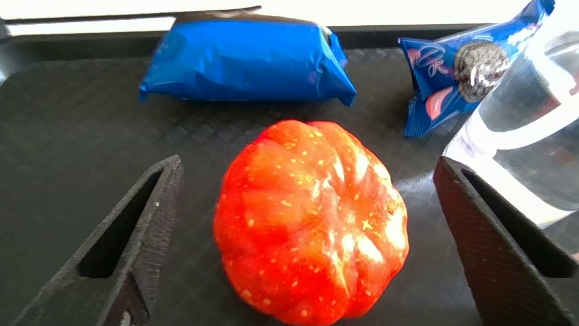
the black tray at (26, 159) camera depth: 20 cm
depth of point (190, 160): 20 cm
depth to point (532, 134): 16 cm
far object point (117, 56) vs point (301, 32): point (117, 56)
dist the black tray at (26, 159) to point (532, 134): 25 cm
